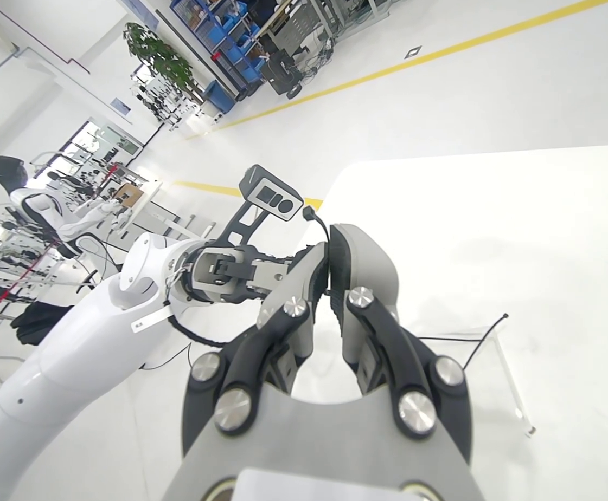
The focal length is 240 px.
Measured from the camera, the closer of the spot at <135, 188> and the spot at <356, 305> is the spot at <356, 305>.
Measured from the camera, the closer of the spot at <520, 353> and the spot at <356, 9> is the spot at <520, 353>.
Measured from the camera, the closer of the spot at <247, 360> and the spot at <579, 25> is the spot at <247, 360>.
The spot at <370, 39> lies at roughly 106 inches from the camera.
The vector from the spot at <520, 353> to the spot at <135, 188> has a length of 118 inches.
distance from the spot at <370, 39> to the spot at <356, 305> is roughly 147 inches
